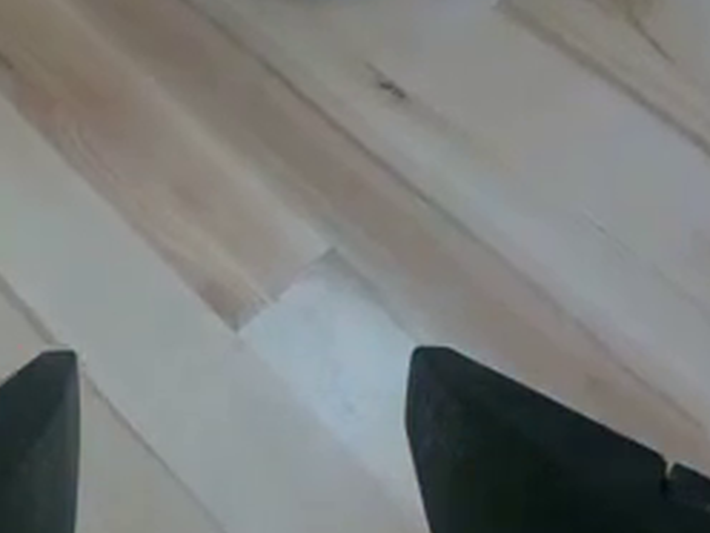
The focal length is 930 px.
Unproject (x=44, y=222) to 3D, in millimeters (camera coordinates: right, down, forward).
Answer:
(-106, -15, 306)

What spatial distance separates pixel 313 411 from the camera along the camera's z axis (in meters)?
0.289

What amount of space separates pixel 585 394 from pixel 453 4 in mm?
148

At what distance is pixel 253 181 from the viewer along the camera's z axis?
318 mm

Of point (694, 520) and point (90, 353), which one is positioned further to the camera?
point (90, 353)

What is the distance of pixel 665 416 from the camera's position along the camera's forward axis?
0.298 metres

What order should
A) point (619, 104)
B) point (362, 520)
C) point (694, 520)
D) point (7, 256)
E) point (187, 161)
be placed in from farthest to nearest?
1. point (619, 104)
2. point (187, 161)
3. point (7, 256)
4. point (362, 520)
5. point (694, 520)

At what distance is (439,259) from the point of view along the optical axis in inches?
12.29

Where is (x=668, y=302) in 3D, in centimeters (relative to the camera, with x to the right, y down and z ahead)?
(9.3, 1.0, 31.3)

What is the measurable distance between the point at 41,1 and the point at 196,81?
7.3 cm

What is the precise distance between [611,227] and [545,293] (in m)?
0.033

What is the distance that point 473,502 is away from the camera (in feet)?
0.306

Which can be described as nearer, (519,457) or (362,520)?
(519,457)

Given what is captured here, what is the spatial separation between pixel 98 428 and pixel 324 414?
69 mm

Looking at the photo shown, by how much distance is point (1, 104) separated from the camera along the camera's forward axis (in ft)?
1.058

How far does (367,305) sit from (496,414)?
0.214 metres

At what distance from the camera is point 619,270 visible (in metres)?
0.316

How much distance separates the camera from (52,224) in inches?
12.03

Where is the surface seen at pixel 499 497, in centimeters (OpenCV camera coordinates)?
(1.2, 2.0, 8.8)

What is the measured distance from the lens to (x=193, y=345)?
0.963 feet

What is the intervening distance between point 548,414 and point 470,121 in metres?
0.251

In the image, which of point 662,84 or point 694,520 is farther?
point 662,84

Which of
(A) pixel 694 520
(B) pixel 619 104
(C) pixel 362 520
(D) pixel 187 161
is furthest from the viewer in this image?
(B) pixel 619 104
